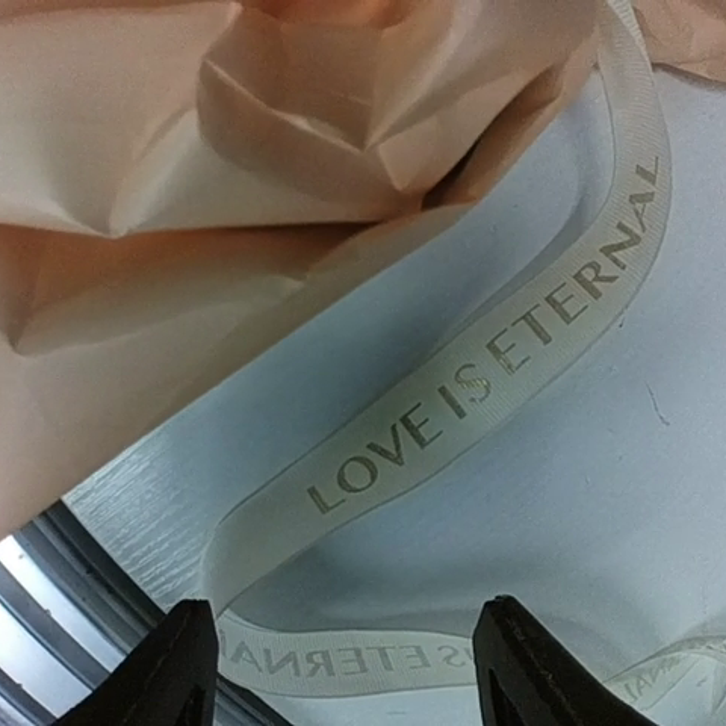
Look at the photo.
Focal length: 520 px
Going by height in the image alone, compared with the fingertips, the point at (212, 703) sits lower.
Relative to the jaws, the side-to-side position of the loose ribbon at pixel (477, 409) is 0.03 metres right.
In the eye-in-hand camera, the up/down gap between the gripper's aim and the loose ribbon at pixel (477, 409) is 0.02 metres up.
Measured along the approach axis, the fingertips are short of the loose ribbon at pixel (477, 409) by 0.05 metres.
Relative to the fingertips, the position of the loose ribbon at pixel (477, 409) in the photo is higher.
